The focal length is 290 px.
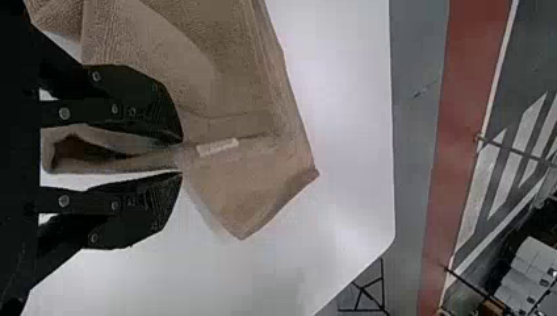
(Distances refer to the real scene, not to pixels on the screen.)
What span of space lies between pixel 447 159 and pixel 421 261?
1.68 metres

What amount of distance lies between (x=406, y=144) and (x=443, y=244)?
2.55 meters

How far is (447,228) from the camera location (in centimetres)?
374.7

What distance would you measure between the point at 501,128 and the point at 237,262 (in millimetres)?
3865

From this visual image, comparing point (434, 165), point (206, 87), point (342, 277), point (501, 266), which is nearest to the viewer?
point (206, 87)

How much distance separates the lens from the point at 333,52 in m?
0.38

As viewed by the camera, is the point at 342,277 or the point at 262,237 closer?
the point at 262,237

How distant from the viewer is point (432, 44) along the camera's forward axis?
1.85 metres

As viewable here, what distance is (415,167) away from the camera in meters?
2.47

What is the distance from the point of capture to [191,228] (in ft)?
1.23

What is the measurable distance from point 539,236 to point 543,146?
3.25 metres

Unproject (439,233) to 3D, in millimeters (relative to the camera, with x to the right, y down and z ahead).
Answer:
(2091, 997, 3671)

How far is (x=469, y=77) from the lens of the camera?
2311 millimetres

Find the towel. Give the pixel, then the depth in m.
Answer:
(250, 171), 0.386 m

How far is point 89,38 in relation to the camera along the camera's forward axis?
22.2 centimetres

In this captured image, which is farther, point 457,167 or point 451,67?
point 457,167

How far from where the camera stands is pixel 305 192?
47.5 centimetres

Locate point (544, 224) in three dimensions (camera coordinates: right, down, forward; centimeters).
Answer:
(615.2, 156.1, 652.1)
